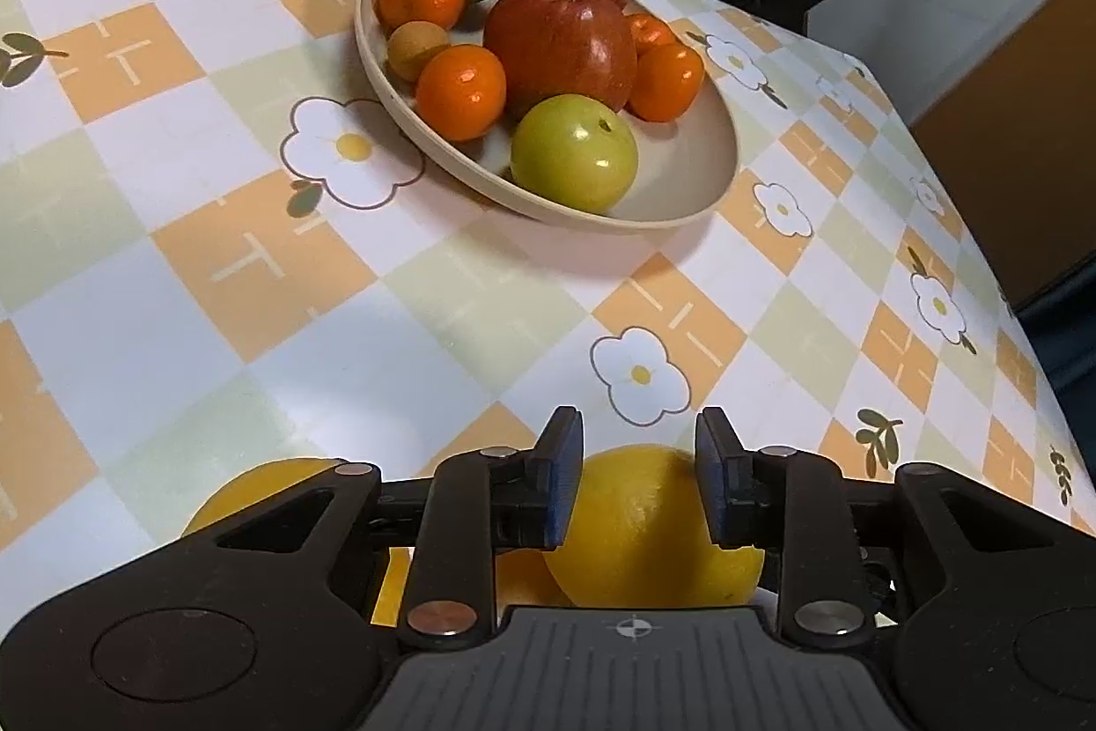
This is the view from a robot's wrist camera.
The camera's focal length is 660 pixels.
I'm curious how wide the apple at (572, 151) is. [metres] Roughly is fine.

Roughly 0.05 metres.

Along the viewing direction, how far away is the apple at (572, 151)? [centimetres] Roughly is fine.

That's 23 centimetres.

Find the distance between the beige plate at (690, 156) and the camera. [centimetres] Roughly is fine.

About 33 centimetres.

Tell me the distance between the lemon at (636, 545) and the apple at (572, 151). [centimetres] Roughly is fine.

Around 14 centimetres, point to point.

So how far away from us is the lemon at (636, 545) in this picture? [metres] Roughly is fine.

The lemon at (636, 545) sits about 0.14 metres away.

